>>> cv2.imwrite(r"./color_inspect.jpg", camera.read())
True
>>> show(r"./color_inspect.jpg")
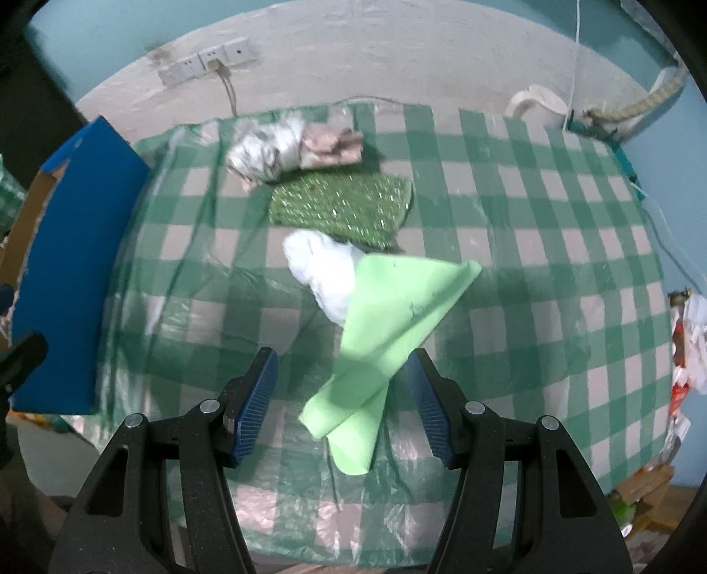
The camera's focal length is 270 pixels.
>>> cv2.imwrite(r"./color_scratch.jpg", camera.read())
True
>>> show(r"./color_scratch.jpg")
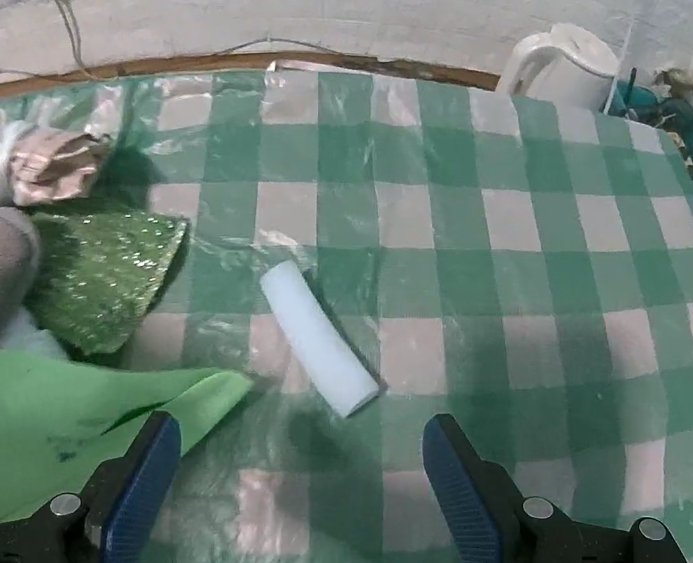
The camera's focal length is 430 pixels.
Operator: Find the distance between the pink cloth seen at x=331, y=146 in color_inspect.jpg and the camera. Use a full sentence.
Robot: The camera is separated from the pink cloth seen at x=331, y=146 in color_inspect.jpg by 18.7 cm.
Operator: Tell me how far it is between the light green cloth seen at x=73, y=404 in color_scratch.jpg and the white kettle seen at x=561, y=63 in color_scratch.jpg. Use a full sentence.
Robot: The light green cloth seen at x=73, y=404 in color_scratch.jpg and the white kettle seen at x=561, y=63 in color_scratch.jpg are 65.7 cm apart.
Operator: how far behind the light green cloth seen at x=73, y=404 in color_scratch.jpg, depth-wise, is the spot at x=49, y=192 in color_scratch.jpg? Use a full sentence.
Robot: From the viewpoint, the spot at x=49, y=192 in color_scratch.jpg is farther than the light green cloth seen at x=73, y=404 in color_scratch.jpg by approximately 4.2 cm.
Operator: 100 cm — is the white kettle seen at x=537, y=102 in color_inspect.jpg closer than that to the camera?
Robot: yep
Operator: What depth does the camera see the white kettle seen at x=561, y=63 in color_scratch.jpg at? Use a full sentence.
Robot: The z-distance from the camera to the white kettle seen at x=561, y=63 in color_scratch.jpg is 50.1 cm.
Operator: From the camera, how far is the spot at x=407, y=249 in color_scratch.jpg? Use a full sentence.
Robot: The distance from the camera to the spot at x=407, y=249 in color_scratch.jpg is 20.5 cm.
